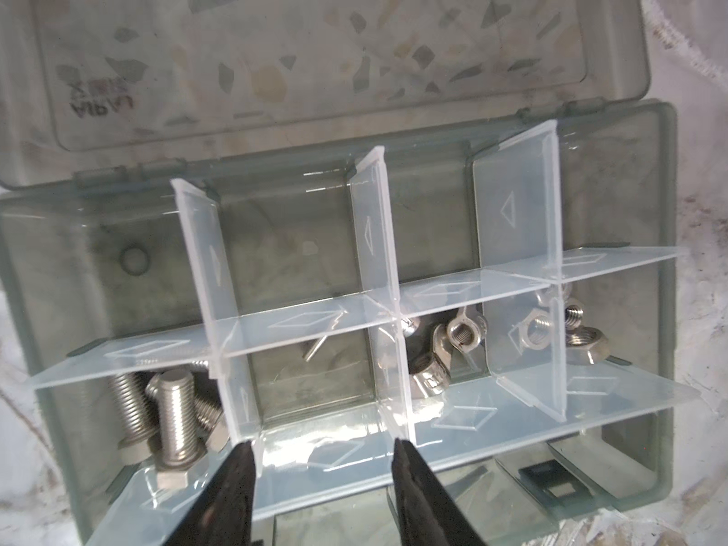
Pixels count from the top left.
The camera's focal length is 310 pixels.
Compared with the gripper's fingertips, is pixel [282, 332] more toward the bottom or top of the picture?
top
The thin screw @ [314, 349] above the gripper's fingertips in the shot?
yes
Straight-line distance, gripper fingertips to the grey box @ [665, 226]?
19.1 centimeters
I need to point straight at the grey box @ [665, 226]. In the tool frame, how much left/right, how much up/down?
16.7 centimeters to the right, 4.5 centimeters up
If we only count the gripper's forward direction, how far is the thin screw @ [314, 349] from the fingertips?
8.7 centimeters
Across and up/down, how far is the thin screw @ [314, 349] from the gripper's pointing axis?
0.6 centimeters to the left, 2.7 centimeters down
